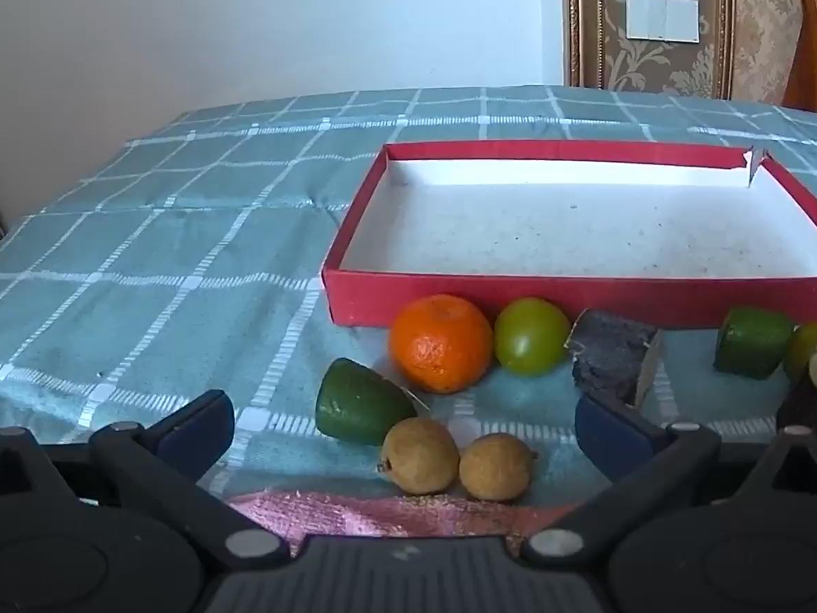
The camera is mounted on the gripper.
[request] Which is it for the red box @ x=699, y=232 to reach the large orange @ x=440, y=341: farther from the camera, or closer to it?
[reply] closer
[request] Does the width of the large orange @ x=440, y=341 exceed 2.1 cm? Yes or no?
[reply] yes
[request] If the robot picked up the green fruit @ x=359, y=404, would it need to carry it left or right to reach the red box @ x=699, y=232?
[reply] right
